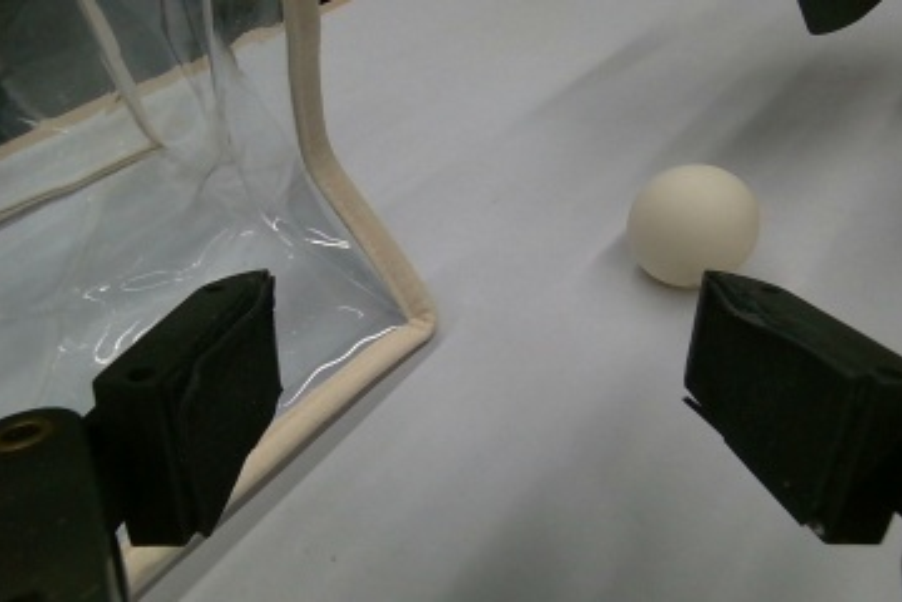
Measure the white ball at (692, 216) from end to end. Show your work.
Actual size ≈ 3.9 cm
Edge pixels: (692, 166), (692, 287)
Size in the image = 287 - 166 = 121 px
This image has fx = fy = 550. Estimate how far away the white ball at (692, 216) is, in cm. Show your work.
Distance from the camera = focal length × actual size / size in the image = 550 × 3.9 / 121 = 17.7 cm
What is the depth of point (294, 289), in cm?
21.3
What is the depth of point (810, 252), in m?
0.19
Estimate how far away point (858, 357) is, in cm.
7.0
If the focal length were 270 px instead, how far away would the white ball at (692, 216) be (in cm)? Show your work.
Distance from the camera = focal length × actual size / size in the image = 270 × 3.9 / 121 = 8.7 cm
